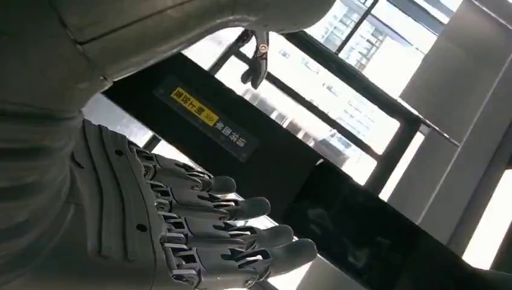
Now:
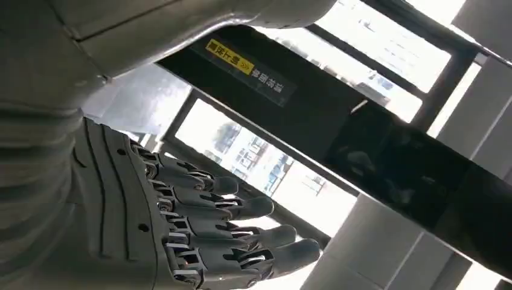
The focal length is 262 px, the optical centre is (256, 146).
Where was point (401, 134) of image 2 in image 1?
[357, 194]
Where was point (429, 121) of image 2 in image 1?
[382, 183]
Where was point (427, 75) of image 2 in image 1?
[380, 138]
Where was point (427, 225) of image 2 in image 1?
out of view
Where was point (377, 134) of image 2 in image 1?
[333, 195]
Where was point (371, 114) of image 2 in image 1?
[329, 173]
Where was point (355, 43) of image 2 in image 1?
[319, 104]
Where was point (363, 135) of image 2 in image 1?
[320, 194]
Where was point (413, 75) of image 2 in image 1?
[369, 137]
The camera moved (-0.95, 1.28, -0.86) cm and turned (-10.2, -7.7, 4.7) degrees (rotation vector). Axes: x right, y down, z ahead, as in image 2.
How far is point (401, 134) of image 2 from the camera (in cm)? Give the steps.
Same point in image 1: (357, 194)
Lens distortion: small
Corrected for the turn = (357, 194) rotated by (10.2, 7.7, -4.7) degrees = (400, 138)
Parallax in y = 138 − 134 = 4 px, too small to triangulate
Estimated depth ≈ 48.1 cm
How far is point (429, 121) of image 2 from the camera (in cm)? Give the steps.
Same point in image 1: (382, 183)
Lens distortion: small
Corrected for the turn = (382, 183) rotated by (10.2, 7.7, -4.7) degrees = (429, 124)
Parallax in y = 124 − 121 = 3 px, too small to triangulate
Estimated depth ≈ 240.5 cm
